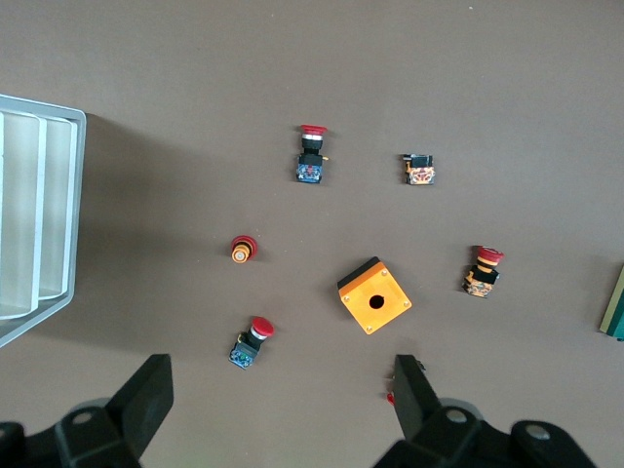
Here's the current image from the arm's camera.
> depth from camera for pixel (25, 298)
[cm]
48.3 cm
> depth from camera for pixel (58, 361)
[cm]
60.2 cm
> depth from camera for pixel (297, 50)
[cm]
51.4 cm
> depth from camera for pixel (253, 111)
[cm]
52.9 cm
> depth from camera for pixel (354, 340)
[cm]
61.7 cm
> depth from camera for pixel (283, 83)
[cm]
52.3 cm
